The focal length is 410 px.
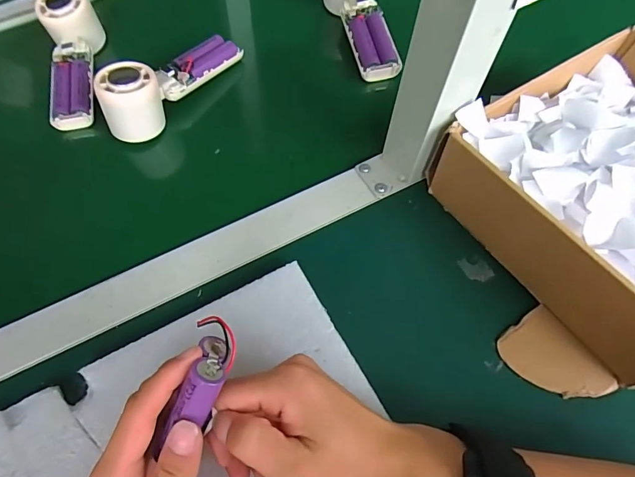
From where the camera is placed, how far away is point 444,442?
9.24 inches

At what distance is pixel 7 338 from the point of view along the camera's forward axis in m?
0.298

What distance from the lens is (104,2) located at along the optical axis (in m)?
0.485

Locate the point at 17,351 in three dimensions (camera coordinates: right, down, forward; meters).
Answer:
(-0.230, 0.087, 0.294)

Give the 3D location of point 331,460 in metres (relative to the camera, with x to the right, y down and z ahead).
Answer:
(0.006, 0.106, 0.199)

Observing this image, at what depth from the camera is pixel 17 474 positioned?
0.801 ft

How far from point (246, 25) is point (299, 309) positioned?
1.783ft

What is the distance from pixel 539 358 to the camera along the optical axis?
304 mm

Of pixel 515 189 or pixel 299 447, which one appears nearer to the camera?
pixel 299 447

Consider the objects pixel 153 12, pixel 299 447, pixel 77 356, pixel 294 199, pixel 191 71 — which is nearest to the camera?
pixel 299 447

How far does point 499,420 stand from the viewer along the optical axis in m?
0.283

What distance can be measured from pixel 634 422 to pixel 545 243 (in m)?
0.128

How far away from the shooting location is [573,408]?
290 mm

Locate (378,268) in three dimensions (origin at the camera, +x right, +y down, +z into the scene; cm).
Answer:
(4.7, 2.4, 33.3)

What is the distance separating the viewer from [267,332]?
0.297 m

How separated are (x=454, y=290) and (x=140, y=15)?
0.522 metres

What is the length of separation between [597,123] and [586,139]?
0.021m

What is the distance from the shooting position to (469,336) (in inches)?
12.20

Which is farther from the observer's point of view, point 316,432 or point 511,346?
point 511,346

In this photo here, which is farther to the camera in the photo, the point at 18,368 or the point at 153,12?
the point at 153,12

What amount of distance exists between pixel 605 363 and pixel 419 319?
0.122 meters

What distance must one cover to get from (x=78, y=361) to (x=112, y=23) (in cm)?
43.3

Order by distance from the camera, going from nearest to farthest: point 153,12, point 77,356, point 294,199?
point 77,356 → point 294,199 → point 153,12
